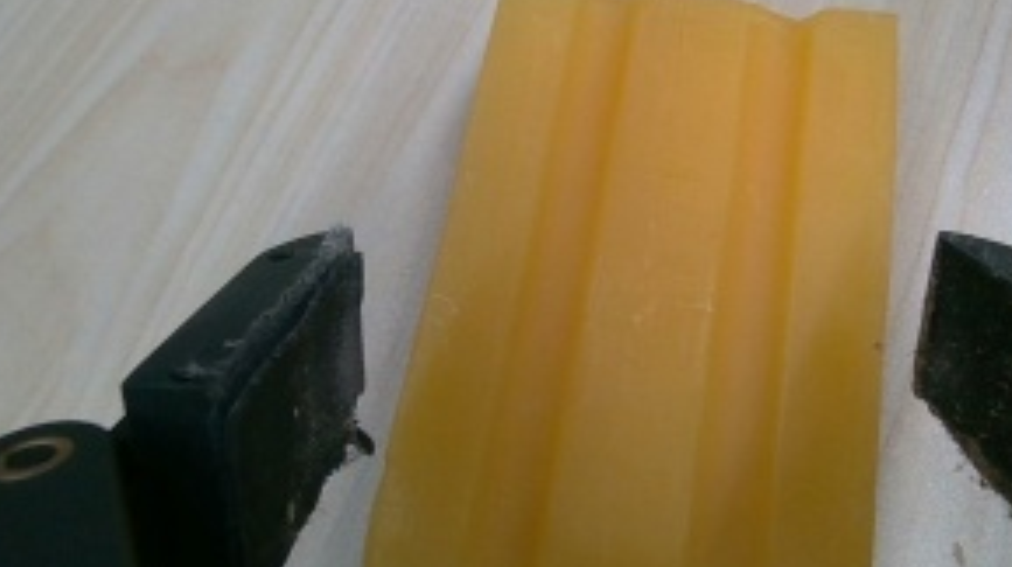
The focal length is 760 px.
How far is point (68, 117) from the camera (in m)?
0.174
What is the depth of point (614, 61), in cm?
13.0
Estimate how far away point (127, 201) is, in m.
0.165
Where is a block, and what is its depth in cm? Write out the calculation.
Pixel: (656, 316)
Edges: (424, 304), (885, 336)
Size in the image = √((885 − 424)² + (336 − 304)²) = 462 px
Physical size ≈ 6.9 cm
Distance = focal length × physical size ÷ size in the image = 760 × 6.9 ÷ 462 = 11.4 cm
